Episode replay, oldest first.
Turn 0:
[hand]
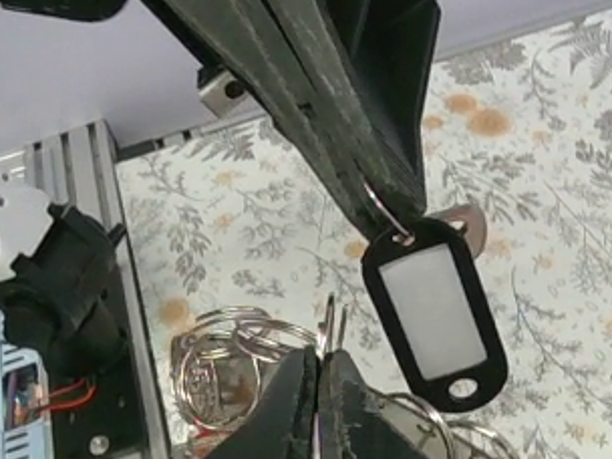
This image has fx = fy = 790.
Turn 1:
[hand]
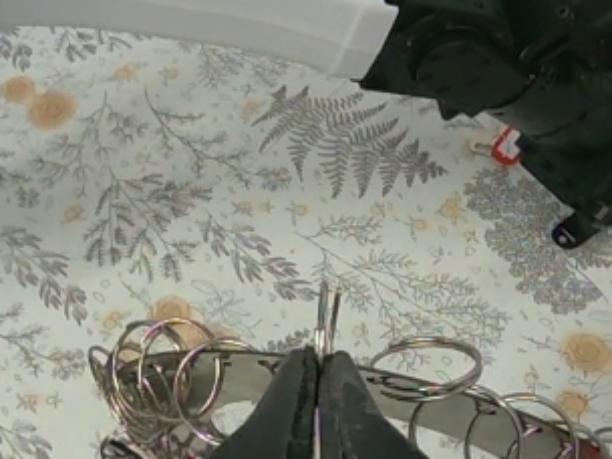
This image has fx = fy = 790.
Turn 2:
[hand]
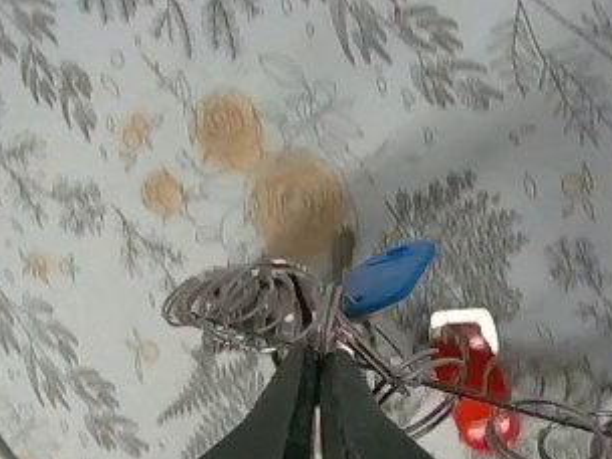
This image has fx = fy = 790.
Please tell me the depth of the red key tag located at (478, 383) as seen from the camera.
275 mm

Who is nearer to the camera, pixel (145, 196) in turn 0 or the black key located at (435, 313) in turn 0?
the black key located at (435, 313) in turn 0

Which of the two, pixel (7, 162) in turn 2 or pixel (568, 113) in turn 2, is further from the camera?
pixel (7, 162) in turn 2

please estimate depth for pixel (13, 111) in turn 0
826 mm

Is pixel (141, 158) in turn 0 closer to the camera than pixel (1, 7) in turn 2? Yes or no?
no

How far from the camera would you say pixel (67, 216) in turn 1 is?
596 mm

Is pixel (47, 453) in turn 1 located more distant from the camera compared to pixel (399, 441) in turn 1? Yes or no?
yes

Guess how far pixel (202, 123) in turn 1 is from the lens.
637 mm

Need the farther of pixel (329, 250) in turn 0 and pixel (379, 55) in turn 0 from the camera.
pixel (329, 250) in turn 0

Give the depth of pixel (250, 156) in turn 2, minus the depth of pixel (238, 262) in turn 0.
-387 mm

